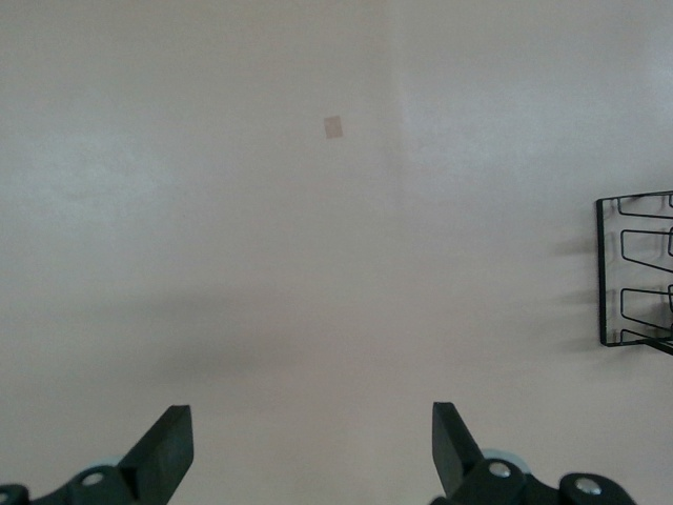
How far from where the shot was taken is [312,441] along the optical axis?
642 millimetres

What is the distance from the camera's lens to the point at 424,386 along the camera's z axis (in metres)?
0.632

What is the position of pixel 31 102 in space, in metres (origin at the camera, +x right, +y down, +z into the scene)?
(-0.441, -0.221, 0.578)

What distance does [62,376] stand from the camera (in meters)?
0.626

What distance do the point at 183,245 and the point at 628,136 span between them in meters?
0.673

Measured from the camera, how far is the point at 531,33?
22.51 inches

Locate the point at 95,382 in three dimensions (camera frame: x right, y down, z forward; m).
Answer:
(-0.380, 0.195, 0.627)

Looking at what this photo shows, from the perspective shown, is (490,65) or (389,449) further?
(389,449)

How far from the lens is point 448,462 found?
0.416 ft

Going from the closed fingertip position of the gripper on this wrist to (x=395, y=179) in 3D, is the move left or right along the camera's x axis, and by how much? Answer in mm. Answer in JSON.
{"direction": "right", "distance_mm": 92}

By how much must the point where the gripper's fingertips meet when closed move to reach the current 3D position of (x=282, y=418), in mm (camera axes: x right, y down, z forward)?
(-80, 190, 472)

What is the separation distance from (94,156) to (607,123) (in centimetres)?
74.7

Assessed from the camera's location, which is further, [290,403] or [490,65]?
[290,403]

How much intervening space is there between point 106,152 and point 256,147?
0.713 ft

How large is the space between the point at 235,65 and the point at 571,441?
30.33 inches

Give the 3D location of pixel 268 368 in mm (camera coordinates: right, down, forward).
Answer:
(-110, 172, 627)

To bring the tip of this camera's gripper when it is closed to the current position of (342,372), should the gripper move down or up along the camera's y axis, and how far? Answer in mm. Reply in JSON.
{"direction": "down", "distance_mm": 116}

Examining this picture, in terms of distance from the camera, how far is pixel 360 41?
1.874 feet

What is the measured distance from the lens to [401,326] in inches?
24.44

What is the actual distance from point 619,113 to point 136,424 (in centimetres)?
86.8

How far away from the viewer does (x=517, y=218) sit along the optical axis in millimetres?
603

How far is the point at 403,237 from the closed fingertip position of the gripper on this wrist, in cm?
46.2

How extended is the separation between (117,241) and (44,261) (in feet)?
0.377

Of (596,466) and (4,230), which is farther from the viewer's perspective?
(596,466)

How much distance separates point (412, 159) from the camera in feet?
1.941
